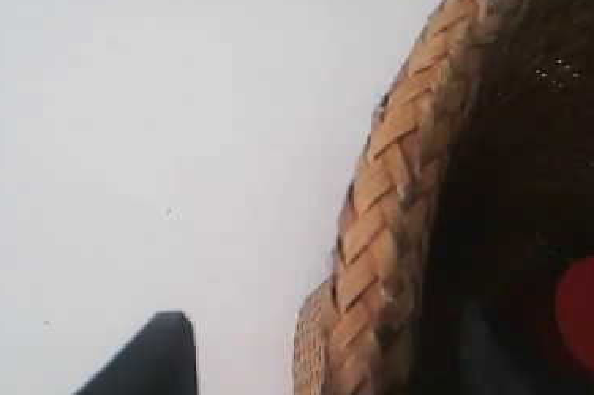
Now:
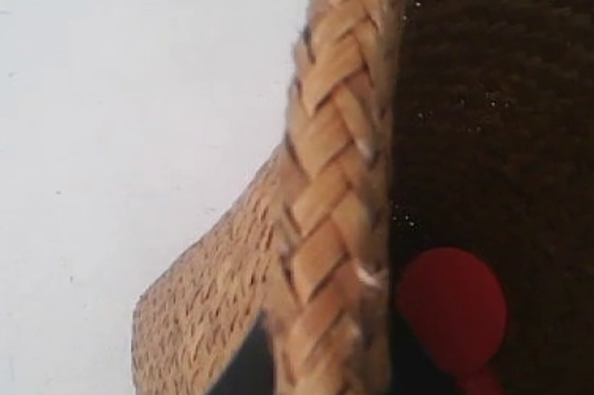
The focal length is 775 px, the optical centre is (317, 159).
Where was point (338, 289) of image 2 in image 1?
moved
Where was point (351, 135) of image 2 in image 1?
moved
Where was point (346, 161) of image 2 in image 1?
moved
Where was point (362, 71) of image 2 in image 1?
moved
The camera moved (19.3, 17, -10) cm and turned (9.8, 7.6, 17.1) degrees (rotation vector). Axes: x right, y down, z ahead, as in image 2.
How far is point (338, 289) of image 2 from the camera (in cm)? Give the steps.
Same point in image 1: it moved, so can't triangulate
Depth: about 7.5 cm
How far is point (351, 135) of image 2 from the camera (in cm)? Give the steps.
Same point in image 1: it moved, so can't triangulate
Depth: about 8.0 cm
